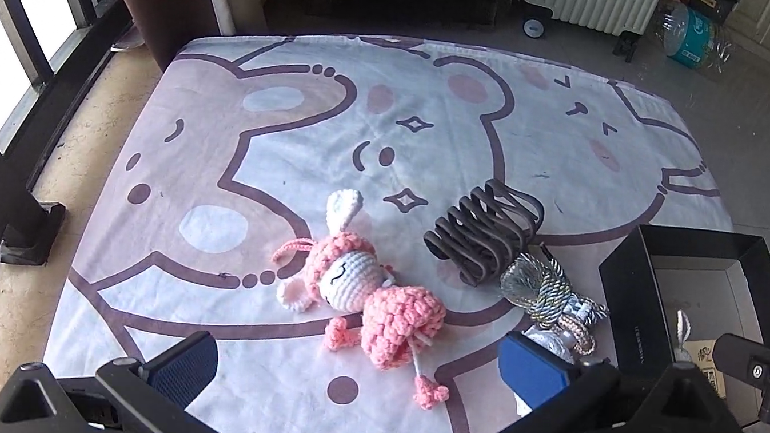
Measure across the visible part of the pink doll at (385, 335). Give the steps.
Actual size ≈ 13.9 cm
Endpoints: (314, 240), (437, 403)
Size in the image = √((437 - 314)² + (403 - 240)²) = 204 px
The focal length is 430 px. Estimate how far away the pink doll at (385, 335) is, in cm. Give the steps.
Distance from the camera = focal length × actual size / size in the image = 430 × 13.9 / 204 = 29.3 cm
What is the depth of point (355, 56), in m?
0.47
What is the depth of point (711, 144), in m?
0.72
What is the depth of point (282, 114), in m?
0.43
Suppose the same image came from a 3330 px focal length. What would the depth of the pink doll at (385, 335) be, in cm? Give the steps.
Distance from the camera = focal length × actual size / size in the image = 3330 × 13.9 / 204 = 226.9 cm
